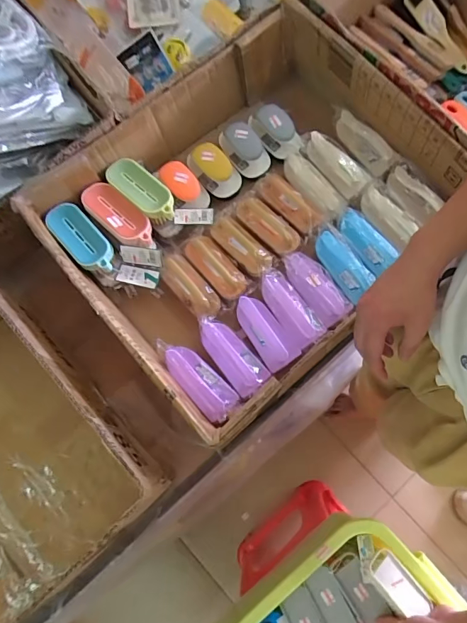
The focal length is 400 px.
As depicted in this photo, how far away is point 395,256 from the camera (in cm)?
64.9

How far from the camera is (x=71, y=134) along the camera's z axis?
77.3 centimetres

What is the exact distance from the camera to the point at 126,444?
2.032 ft

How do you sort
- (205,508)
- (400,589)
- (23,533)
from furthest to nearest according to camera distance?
(205,508)
(23,533)
(400,589)

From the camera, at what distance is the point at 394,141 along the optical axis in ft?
2.303

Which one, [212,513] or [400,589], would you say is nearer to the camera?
[400,589]

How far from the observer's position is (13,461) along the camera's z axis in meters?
0.687

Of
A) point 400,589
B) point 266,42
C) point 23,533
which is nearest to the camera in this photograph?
point 400,589

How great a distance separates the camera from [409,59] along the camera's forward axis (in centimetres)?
76.4

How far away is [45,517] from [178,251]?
0.480 meters

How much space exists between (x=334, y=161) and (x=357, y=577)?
70.2cm

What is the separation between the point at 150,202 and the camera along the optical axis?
0.729 meters

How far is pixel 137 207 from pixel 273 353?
33.3 cm

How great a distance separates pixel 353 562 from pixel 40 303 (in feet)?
2.319

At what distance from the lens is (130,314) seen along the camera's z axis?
741 mm

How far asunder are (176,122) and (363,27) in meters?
0.410

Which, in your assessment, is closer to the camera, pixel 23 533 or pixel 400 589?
pixel 400 589

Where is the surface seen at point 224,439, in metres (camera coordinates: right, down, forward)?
(-0.007, 0.176, 0.536)

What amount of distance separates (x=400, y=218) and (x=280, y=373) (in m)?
0.329

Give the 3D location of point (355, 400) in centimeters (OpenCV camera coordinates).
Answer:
(42.3, 30.6, 128.7)

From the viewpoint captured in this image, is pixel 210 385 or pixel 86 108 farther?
pixel 86 108

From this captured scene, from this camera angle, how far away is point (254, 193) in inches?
29.75

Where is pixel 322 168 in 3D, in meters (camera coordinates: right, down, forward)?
(0.170, -0.252, 0.735)
